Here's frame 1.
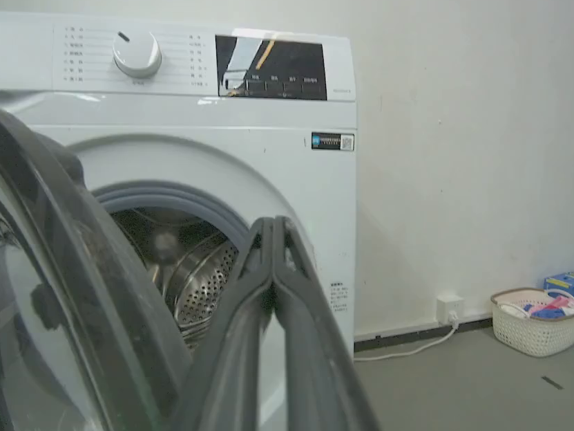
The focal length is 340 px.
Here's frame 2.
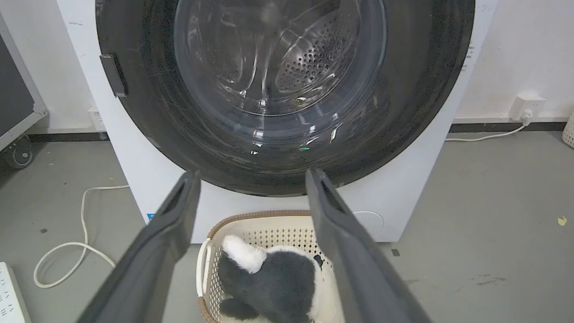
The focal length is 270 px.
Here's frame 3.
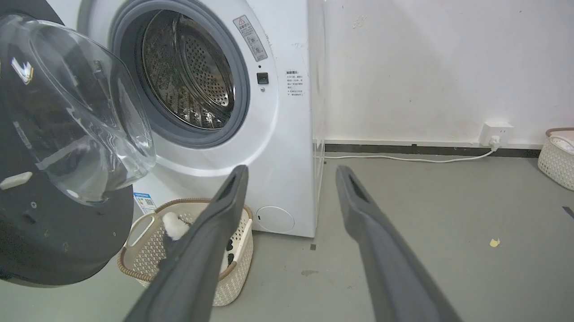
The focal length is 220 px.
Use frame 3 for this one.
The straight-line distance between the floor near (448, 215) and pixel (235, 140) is 707 millimetres.
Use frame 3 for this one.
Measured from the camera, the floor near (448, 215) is 697 millimetres away.
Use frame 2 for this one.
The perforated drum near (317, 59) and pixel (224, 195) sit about 317 millimetres from each other.
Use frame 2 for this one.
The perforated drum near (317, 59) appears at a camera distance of 433 millimetres.
